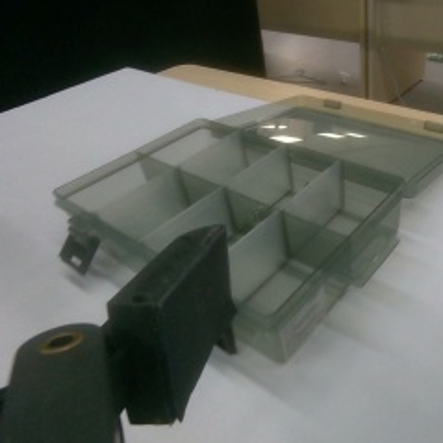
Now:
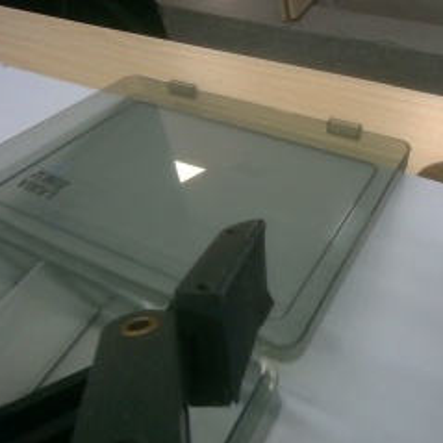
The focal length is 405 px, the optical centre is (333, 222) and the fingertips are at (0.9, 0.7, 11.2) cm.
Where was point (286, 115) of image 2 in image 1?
[399, 119]
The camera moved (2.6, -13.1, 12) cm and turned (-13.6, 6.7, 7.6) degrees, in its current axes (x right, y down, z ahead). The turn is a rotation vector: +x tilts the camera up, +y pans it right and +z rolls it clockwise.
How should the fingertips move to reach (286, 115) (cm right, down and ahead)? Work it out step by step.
In image 1: (399, 119)
Lens distortion: small
Corrected for the turn = (399, 119) rotated by (13.6, -6.7, -7.6) degrees = (333, 4)
Disparity in y = 4 - 115 = -111 px
Pixels from centre = 4 - 222 = -218 px
Depth = (focal length * move down - pixels from centre * move ahead) / disparity = (405 * (-13.1) - (-218) * 12) / (-111) = (-5305.5 - (-2616)) / (-111) = -2689.5 / (-111) = 24.2 cm
Right of the camera = (x - centre x) * depth / focal length = (286 - 333) * 24.2 / 405 = -2.8 cm
Down from the camera = (y - centre y) * depth / focal length = (115 - 222) * 24.2 / 405 = -6.4 cm
From the fingertips = (right, down, depth) - fingertips = (-2.8, -6.4, 24.2) - (0.9, 0.7, 11.2) = (-3.7, -7.1, 13.0) cm
Between the fingers? no
